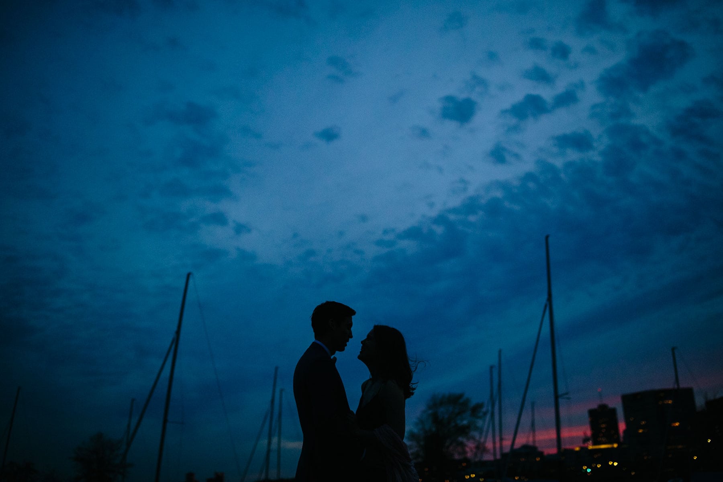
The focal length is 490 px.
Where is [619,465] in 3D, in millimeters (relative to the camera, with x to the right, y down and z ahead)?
(20142, 17482, 37906)

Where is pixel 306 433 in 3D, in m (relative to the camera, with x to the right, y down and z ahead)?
(-0.40, 1.38, 3.49)

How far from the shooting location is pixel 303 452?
11.3 ft

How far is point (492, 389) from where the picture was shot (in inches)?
2180

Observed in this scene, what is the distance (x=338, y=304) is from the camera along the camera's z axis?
3.91 m

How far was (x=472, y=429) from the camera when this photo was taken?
178ft

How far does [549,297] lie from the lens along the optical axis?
30.0 m

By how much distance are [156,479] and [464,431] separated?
38.0m

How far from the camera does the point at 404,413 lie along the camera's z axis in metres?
3.73

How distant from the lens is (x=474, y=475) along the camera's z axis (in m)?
47.0

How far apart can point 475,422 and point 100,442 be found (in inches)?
1564

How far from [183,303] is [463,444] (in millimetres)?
37637

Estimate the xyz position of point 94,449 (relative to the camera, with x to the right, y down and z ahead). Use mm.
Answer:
(-26858, 20926, 48875)

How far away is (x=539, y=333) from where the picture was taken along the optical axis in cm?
3045

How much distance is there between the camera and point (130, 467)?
50.6 metres
